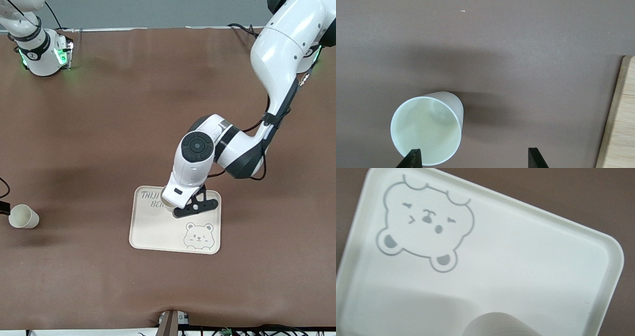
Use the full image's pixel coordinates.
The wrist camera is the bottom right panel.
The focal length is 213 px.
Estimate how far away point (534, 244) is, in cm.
25.0
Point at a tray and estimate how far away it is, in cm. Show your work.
Position in the image: (514, 276)
Edges: (346, 246), (601, 322)
Size in pixels = sqrt((601 - 346)^2 + (322 - 246)^2) = 266 px
Physical size: about 30.8 cm
Depth = focal length * physical size / size in pixels = 213 * 30.8 / 266 = 24.7 cm
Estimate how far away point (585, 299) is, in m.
0.261
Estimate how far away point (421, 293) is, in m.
0.244
